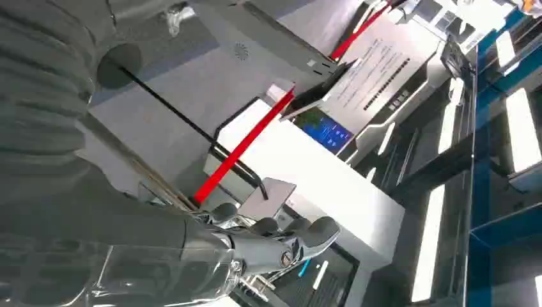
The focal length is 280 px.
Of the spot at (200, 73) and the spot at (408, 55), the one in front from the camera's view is the spot at (200, 73).
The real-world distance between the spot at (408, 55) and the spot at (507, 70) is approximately 2.58 m.
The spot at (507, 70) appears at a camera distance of 3.37 m.
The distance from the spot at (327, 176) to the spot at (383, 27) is 3.97 m.
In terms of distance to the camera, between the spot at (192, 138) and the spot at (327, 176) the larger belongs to the spot at (327, 176).
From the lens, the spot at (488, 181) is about 2.41 m away.
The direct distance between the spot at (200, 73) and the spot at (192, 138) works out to 0.95 m.
